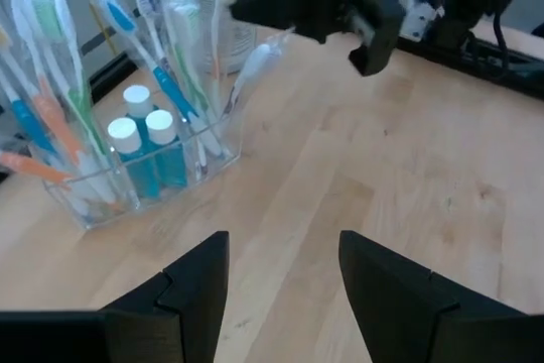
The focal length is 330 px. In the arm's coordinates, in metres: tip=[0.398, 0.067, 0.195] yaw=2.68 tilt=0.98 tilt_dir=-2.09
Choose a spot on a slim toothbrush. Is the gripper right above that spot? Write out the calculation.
Slim toothbrush: at (121, 20)
Where the gripper would land: (243, 348)
Gap right in the image ~ -0.106 m
Gap up in the image ~ 0.191 m
Image right, in the arm's axes = (cos(yaw), sin(yaw)) = (cos(2.68), sin(2.68)) = (-0.895, 0.445)
Image up, in the arm's axes = (-sin(yaw), cos(yaw)) = (-0.445, -0.895)
Move = gap right * image right + gap up * image up = -0.106 * (-0.895, 0.445) + 0.191 * (-0.445, -0.895) = (0.010, -0.218) m
Goal = tip + move = (0.398, 0.067) + (0.010, -0.218) = (0.408, -0.151) m
Length of the move = sqrt(0.010**2 + (-0.218)**2) = 0.218 m
Lined up (within 0.02 m)? 0.218 >= 0.02, so no
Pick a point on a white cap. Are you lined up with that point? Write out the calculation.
White cap: at (159, 120)
Where the gripper would land: (243, 348)
Gap right in the image ~ -0.080 m
Gap up in the image ~ 0.154 m
Image right, in the arm's axes = (cos(yaw), sin(yaw)) = (cos(2.68), sin(2.68)) = (-0.895, 0.445)
Image up, in the arm's axes = (-sin(yaw), cos(yaw)) = (-0.445, -0.895)
Move = gap right * image right + gap up * image up = -0.080 * (-0.895, 0.445) + 0.154 * (-0.445, -0.895) = (0.003, -0.173) m
Goal = tip + move = (0.398, 0.067) + (0.003, -0.173) = (0.401, -0.106) m
Length of the move = sqrt(0.003**2 + (-0.173)**2) = 0.173 m
Lined up (within 0.02 m)? 0.173 >= 0.02, so no
